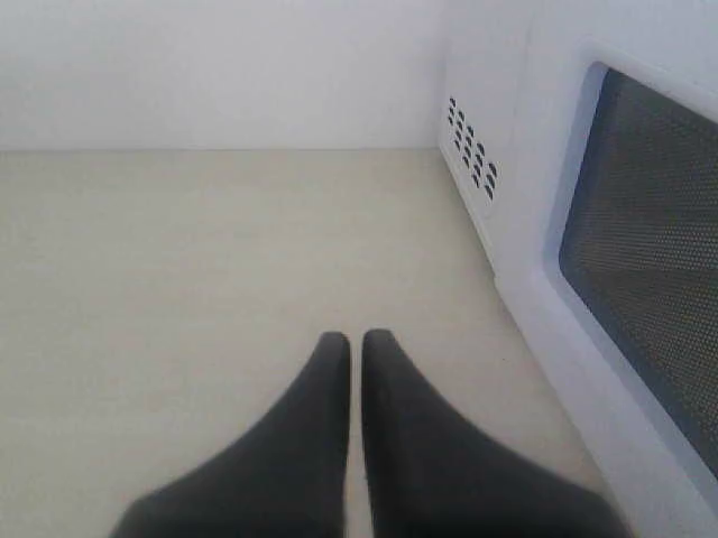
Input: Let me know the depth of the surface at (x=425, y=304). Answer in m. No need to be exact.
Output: Estimated at 0.40 metres.
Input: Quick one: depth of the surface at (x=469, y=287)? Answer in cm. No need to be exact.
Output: It's 42 centimetres away.
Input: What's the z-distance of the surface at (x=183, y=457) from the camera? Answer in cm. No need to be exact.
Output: Somewhere near 30 centimetres.
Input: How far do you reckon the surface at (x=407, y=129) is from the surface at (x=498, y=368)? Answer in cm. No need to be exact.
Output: Straight line: 36 centimetres.
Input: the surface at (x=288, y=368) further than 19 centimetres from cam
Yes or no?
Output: Yes
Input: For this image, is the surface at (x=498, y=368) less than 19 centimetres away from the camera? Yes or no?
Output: No
